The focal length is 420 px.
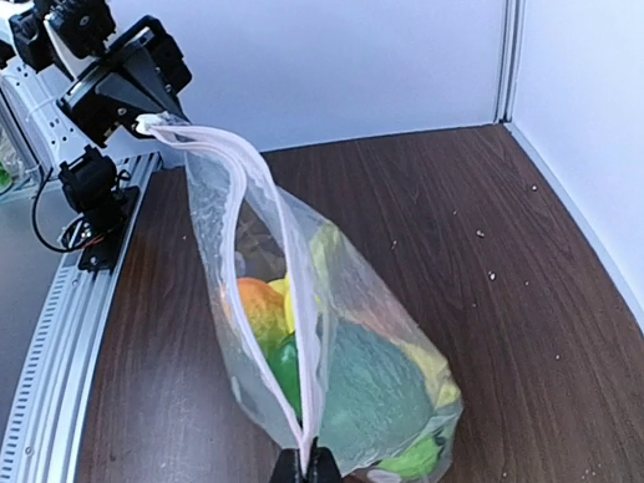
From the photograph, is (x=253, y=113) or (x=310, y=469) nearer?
(x=310, y=469)

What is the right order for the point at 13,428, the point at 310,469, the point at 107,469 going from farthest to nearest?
1. the point at 13,428
2. the point at 107,469
3. the point at 310,469

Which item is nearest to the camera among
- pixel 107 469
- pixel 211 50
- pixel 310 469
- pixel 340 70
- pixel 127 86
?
pixel 310 469

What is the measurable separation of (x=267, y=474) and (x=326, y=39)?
66.7 cm

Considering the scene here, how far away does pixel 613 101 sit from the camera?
46.7cm

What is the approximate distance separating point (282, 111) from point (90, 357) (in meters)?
0.545

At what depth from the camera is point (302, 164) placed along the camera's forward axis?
0.727m

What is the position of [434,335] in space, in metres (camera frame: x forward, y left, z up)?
(0.471, -0.130, -0.109)

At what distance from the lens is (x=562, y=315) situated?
1.522 feet

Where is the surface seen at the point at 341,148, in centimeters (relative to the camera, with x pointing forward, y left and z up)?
(75.2, -3.6, 16.7)

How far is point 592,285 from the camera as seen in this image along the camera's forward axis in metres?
0.486

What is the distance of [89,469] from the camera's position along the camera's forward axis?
0.379 meters

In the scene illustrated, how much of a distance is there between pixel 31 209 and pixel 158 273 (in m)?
0.419

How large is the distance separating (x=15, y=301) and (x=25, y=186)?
380mm

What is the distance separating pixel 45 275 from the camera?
0.599 m

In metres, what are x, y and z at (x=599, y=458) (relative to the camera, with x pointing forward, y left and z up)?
(0.335, -0.292, -0.225)

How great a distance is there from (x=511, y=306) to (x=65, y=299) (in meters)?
0.630

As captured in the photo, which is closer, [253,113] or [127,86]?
[127,86]

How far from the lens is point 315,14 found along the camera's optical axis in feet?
2.135

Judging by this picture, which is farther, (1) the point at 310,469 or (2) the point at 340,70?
(2) the point at 340,70

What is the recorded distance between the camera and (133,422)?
42.1 cm

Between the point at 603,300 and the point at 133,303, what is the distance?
63.7 centimetres

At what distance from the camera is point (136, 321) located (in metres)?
0.525
